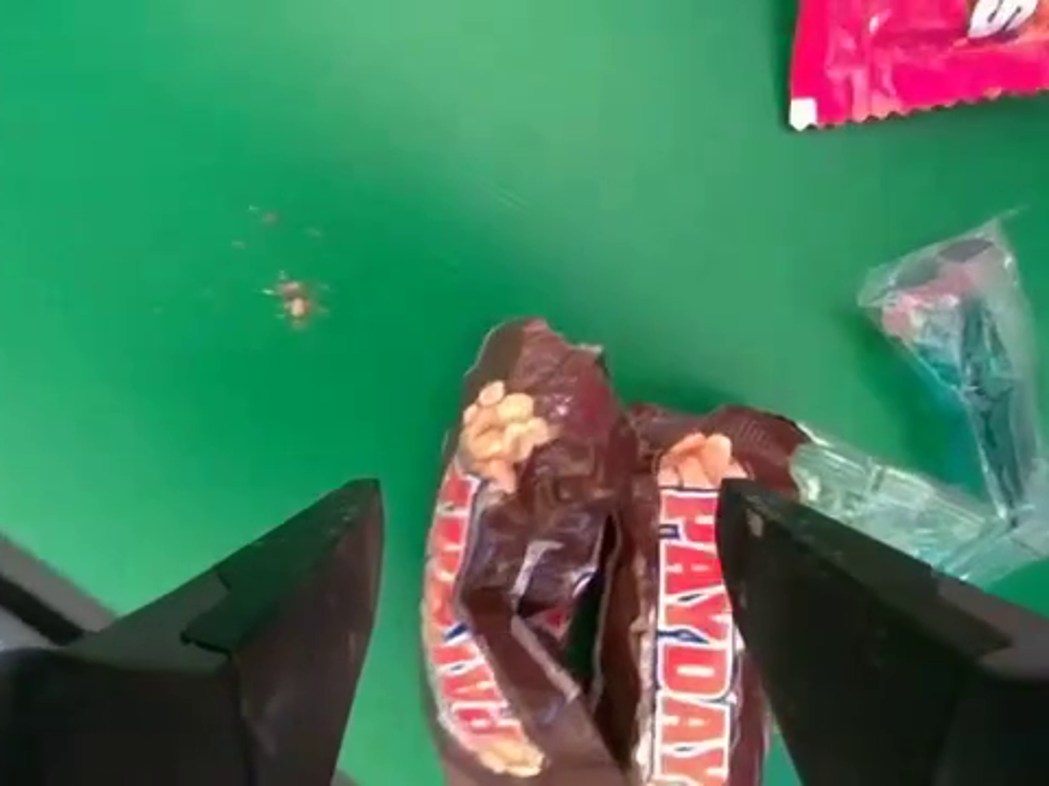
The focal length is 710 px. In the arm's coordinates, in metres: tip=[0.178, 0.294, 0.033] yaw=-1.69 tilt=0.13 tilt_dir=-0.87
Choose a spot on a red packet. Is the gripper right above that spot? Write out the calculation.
Red packet: pixel (894, 55)
Going straight down, the gripper lands at: (554, 495)
Offset right in the image ≈ 0.067 m
Offset up in the image ≈ 0.071 m
Image right, in the arm's axes = (cos(yaw), sin(yaw)) = (cos(-1.69), sin(-1.69)) = (-0.119, -0.993)
Image up, in the arm's axes = (-sin(yaw), cos(yaw)) = (0.993, -0.119)
Move = offset right * image right + offset up * image up = 0.067 * (-0.119, -0.993) + 0.071 * (0.993, -0.119) = (0.063, -0.075) m
Target = tip + move = (0.178, 0.294) + (0.063, -0.075) = (0.241, 0.219) m
Distance to move = sqrt(0.063^2 + (-0.075)^2) = 0.098 m
Lined up (within 0.02 m)? 0.098 >= 0.02, so no
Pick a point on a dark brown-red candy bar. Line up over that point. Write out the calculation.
Dark brown-red candy bar: pixel (540, 446)
Going straight down, the gripper lands at: (554, 495)
Offset right in the image ≈ -0.003 m
Offset up in the image ≈ 0.008 m
Image right, in the arm's axes = (cos(yaw), sin(yaw)) = (cos(-1.69), sin(-1.69)) = (-0.119, -0.993)
Image up, in the arm's axes = (-sin(yaw), cos(yaw)) = (0.993, -0.119)
Move = offset right * image right + offset up * image up = -0.003 * (-0.119, -0.993) + 0.008 * (0.993, -0.119) = (0.008, 0.002) m
Target = tip + move = (0.178, 0.294) + (0.008, 0.002) = (0.186, 0.296) m
Distance to move = sqrt(0.008^2 + 0.002^2) = 0.008 m
Lined up already (within 0.02 m)? 0.008 < 0.02, so yes
